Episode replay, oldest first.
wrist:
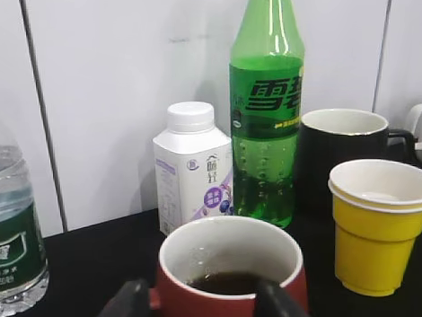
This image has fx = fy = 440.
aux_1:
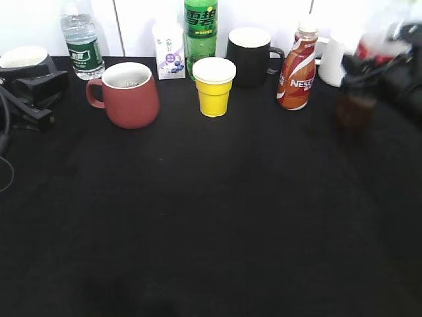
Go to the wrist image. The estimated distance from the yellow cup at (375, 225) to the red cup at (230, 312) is 14.1 centimeters.
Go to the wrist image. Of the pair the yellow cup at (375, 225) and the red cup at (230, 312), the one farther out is the yellow cup.
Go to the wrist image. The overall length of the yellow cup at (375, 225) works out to 10.2 centimeters.
